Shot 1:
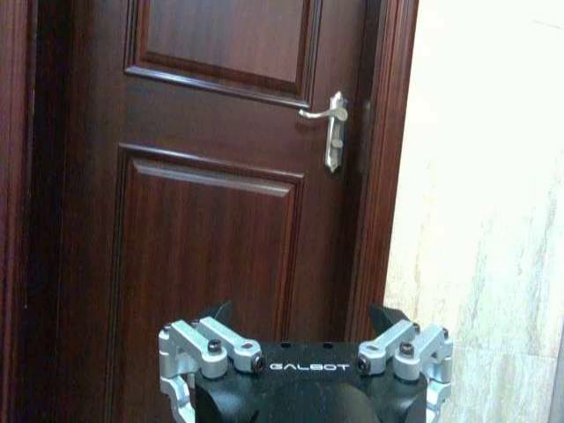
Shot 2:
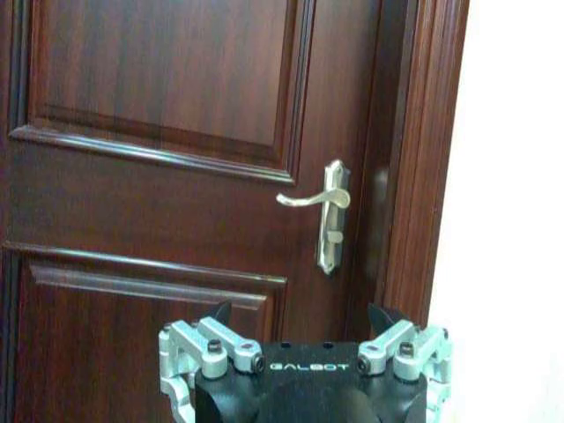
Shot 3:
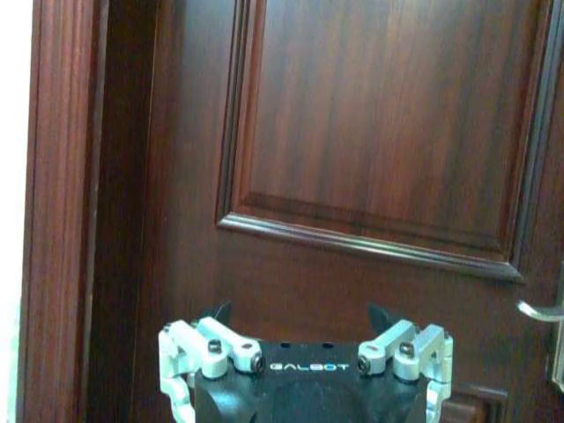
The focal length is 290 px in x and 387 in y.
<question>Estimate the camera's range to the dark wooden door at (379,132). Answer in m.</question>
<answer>0.407</answer>
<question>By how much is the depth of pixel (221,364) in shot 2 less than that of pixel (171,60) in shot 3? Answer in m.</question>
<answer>0.292</answer>
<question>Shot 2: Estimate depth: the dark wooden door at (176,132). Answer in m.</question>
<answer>0.466</answer>
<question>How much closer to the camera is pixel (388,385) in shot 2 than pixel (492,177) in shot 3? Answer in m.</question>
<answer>0.278</answer>
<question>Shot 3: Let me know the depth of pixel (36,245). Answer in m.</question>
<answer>0.336</answer>
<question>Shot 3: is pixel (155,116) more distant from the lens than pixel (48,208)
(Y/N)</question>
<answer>Y.</answer>
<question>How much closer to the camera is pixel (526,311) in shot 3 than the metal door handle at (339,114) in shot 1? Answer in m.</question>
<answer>0.330</answer>
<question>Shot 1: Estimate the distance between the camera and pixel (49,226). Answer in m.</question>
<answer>0.628</answer>
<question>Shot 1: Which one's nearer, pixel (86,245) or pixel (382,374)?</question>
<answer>pixel (382,374)</answer>
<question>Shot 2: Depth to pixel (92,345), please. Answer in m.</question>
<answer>0.473</answer>
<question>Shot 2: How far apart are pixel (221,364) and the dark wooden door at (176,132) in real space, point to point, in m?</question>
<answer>0.400</answer>
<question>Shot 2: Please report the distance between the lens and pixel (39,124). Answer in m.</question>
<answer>0.441</answer>
